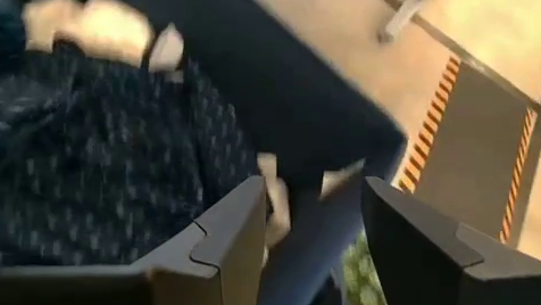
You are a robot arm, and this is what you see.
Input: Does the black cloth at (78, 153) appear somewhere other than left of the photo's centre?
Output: No.
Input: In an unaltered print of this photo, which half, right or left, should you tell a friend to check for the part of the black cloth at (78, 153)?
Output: Left.
